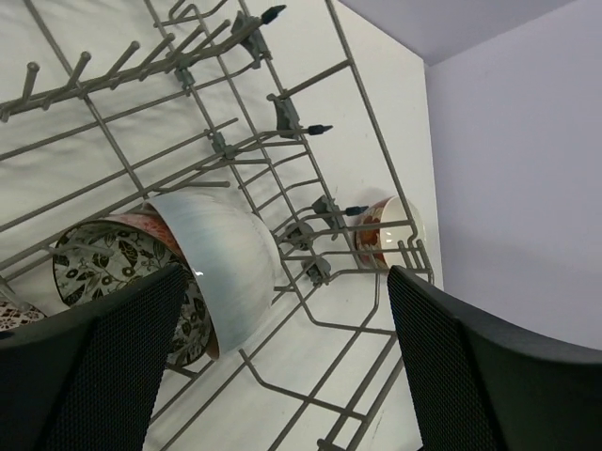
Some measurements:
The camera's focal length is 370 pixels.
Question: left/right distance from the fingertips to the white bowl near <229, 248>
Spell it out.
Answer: Left by four centimetres

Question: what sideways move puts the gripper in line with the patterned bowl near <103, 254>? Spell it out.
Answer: Left by fourteen centimetres

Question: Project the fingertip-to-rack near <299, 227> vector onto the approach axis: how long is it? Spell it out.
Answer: Eighteen centimetres

